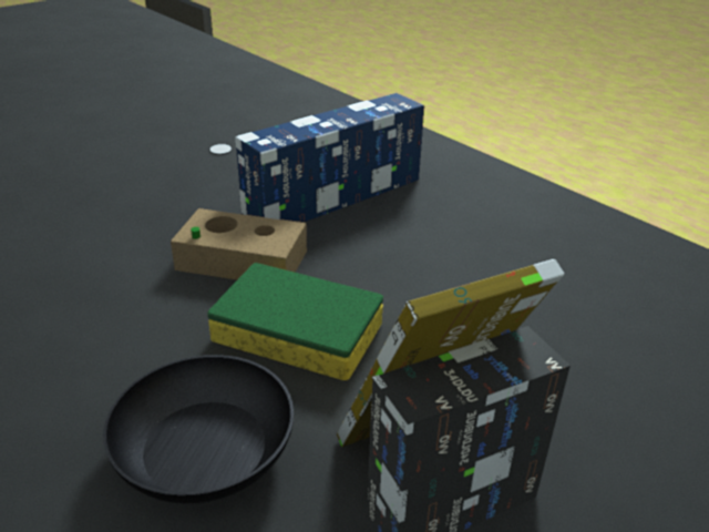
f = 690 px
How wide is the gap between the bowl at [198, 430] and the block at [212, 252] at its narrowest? Approx. 0.110 m
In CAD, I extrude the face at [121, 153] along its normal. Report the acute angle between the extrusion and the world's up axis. Approx. 0 degrees
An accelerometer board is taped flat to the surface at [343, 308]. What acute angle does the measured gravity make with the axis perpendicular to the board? Approx. 0 degrees
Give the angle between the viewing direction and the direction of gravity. Approx. 56 degrees
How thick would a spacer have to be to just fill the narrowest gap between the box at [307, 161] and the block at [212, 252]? Approx. 0.012 m
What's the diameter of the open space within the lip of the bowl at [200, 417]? Approx. 0.098 m
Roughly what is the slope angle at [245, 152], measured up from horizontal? Approx. 89 degrees
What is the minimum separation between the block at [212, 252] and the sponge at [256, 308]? Approx. 0.009 m
